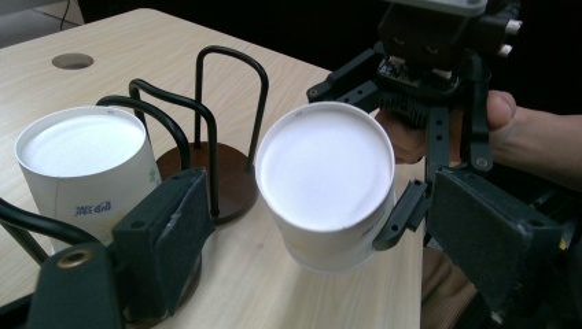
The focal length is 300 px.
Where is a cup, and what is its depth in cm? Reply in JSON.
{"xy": [326, 154], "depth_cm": 11.6}
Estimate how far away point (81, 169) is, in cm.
13.0
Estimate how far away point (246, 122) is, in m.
0.397
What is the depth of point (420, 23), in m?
0.158
